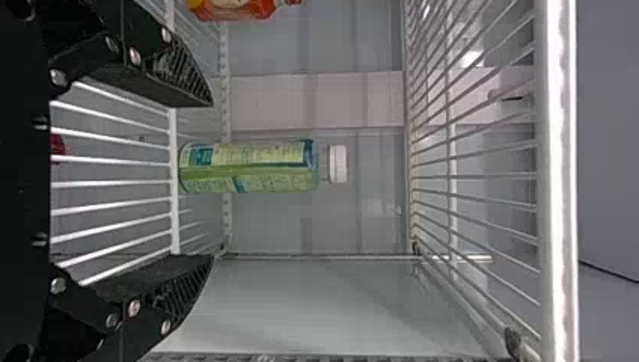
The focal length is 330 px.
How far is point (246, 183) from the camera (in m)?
0.346
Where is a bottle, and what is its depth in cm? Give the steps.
Pixel: (285, 166)
Edge pixels: (180, 169), (345, 165)
Apparent span = √((345 - 180)² + (169 - 165)²) = 165 px
Real span ≈ 17.2 cm
Depth = focal length × real span / apparent span = 330 × 17.2 / 165 = 34.4 cm
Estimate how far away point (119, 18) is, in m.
0.115
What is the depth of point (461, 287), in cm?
29.3
